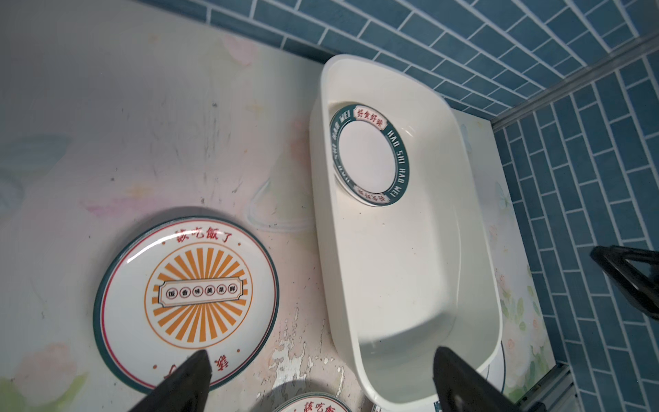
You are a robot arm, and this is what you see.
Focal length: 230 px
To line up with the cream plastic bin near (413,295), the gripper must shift right.
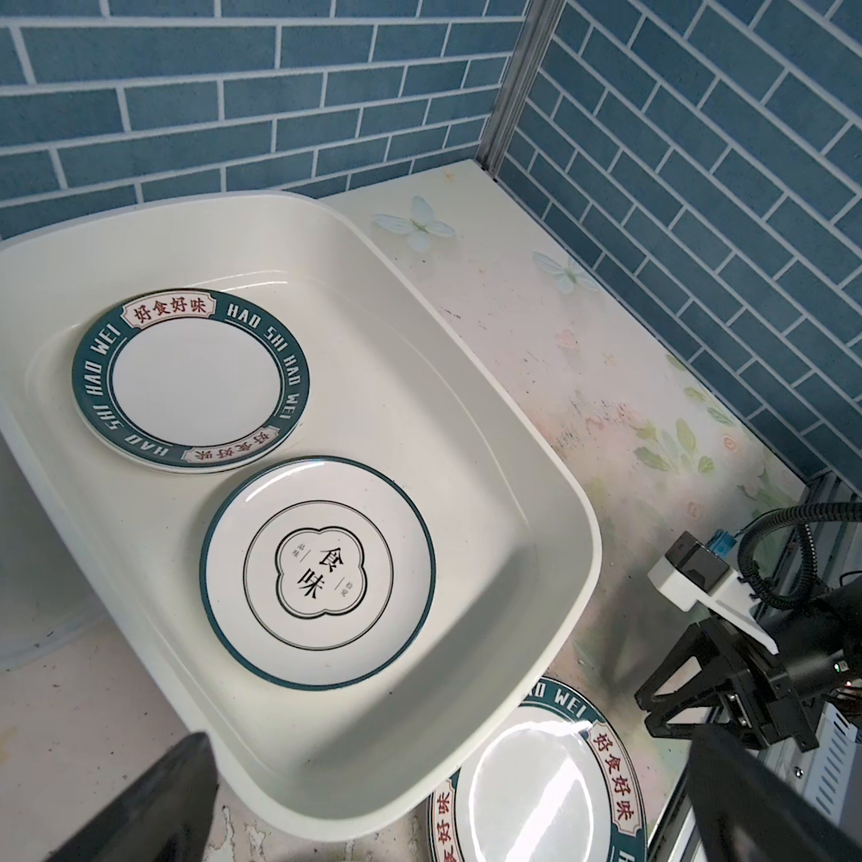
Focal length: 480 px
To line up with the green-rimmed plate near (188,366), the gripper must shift left.
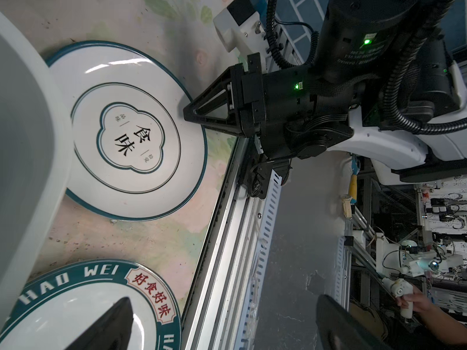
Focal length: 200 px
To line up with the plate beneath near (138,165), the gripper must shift left.
